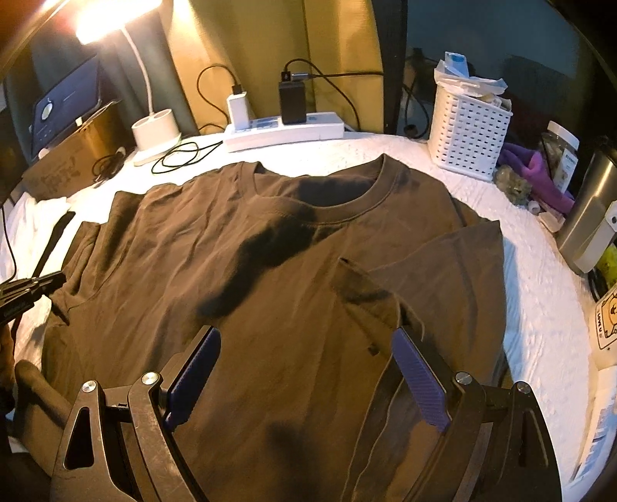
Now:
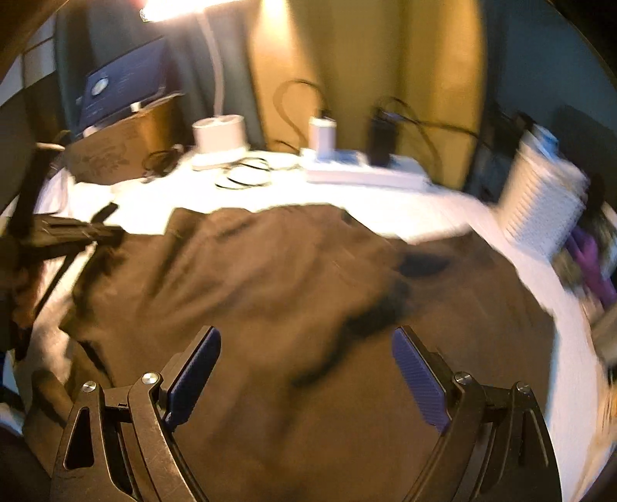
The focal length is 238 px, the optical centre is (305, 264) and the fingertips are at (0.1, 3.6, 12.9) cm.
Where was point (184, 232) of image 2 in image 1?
[124, 212]
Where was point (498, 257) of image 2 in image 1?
[428, 182]
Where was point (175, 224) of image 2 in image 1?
[117, 206]
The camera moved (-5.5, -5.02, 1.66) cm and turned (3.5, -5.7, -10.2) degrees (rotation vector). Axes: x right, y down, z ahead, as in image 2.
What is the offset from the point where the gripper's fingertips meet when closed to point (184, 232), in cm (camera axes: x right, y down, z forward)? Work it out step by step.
In image 1: (124, 212)
Lens distortion: too large to triangulate
Estimated depth ≈ 23.2 cm
Right of the camera ≈ -13.1 cm
Down from the camera ≈ -3.4 cm
Offset = (right, down, depth) - fingertips = (-13.1, -3.4, 23.2) - (0.1, 3.6, 12.9) = (-13.2, -7.0, 10.3) cm
Would closing now pinch that exact spot? no
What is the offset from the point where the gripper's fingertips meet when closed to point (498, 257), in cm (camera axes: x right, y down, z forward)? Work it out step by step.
In image 1: (428, 182)
Lens distortion: too large to triangulate
Estimated depth ≈ 20.8 cm
Right of the camera ≈ 22.2 cm
Down from the camera ≈ -0.8 cm
Offset = (right, down, depth) - fingertips = (22.2, -0.8, 20.8) - (0.1, 3.6, 12.9) = (22.1, -4.4, 7.9) cm
Would closing now pinch that exact spot? no
